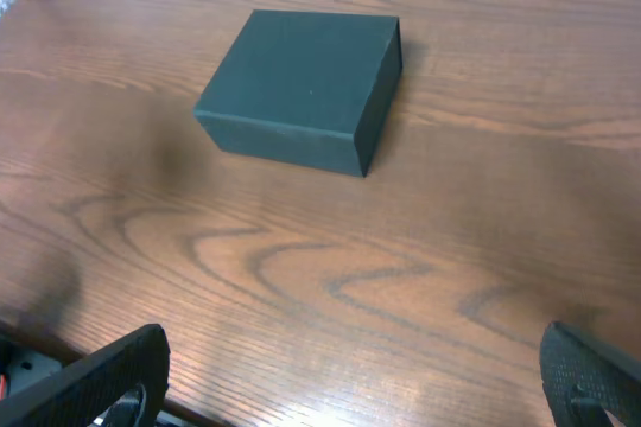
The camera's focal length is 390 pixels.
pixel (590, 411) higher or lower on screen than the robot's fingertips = lower
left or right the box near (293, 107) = left
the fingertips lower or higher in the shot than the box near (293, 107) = lower
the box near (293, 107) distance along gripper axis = 35 cm
